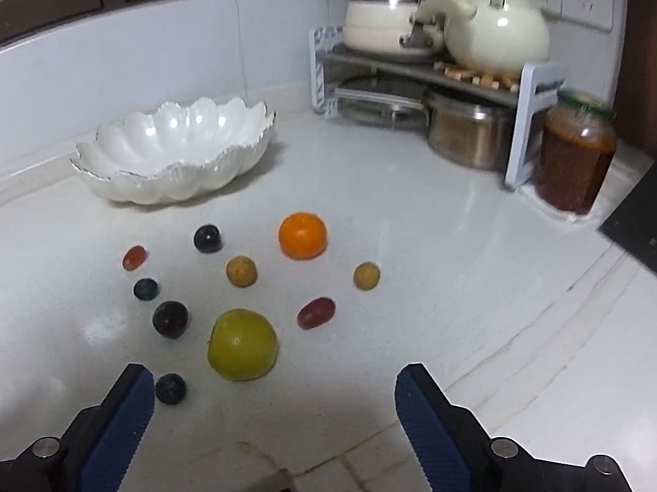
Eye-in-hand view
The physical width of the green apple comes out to 1.8 inches.
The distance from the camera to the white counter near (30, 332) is 12.1 inches.
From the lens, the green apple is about 9.4 inches away.
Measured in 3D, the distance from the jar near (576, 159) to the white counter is 23.9 inches.
